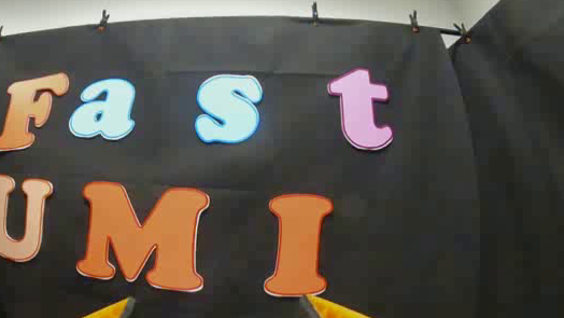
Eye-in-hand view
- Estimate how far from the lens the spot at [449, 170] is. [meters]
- About 0.895 m.
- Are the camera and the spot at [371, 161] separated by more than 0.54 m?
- yes
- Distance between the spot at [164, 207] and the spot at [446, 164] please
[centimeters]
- Best guess: 77.6 cm.
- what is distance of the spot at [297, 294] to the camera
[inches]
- Looks like 30.1 in.
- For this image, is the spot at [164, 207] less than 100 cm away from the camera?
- yes
